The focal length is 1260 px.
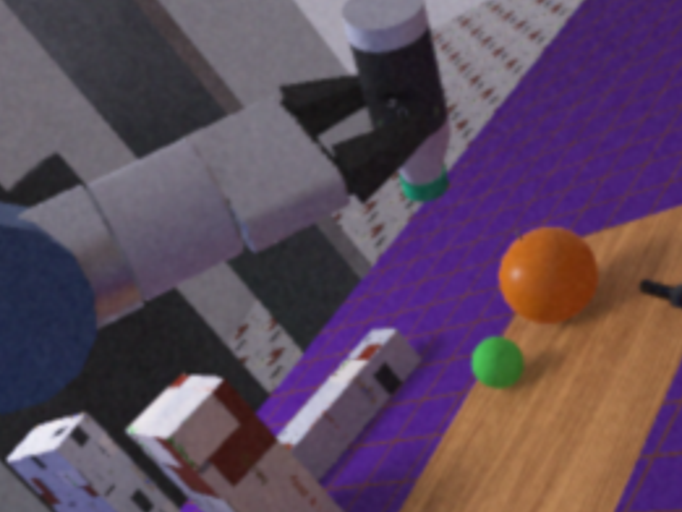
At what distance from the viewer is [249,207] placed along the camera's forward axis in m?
0.704

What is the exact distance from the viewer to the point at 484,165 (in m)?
1.537

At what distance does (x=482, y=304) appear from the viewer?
1206 millimetres

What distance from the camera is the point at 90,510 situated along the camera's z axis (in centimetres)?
106.9

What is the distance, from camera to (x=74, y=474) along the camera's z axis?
3.398ft

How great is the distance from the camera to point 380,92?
735 millimetres

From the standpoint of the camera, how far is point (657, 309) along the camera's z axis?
0.976m

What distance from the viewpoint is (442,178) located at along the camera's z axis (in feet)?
2.611
